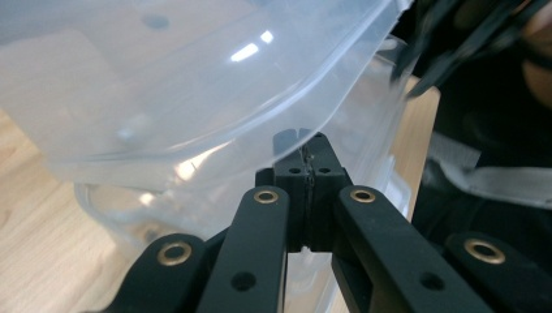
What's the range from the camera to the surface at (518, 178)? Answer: The surface at (518, 178) appears at a camera distance of 37.5 centimeters.
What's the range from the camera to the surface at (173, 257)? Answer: The surface at (173, 257) appears at a camera distance of 6.0 centimeters.
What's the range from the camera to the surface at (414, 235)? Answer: The surface at (414, 235) appears at a camera distance of 6.2 centimeters.
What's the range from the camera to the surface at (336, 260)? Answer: The surface at (336, 260) appears at a camera distance of 8.4 centimeters.
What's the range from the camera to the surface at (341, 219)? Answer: The surface at (341, 219) appears at a camera distance of 7.6 centimeters.
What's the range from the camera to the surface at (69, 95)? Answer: The surface at (69, 95) appears at a camera distance of 32.9 centimeters.
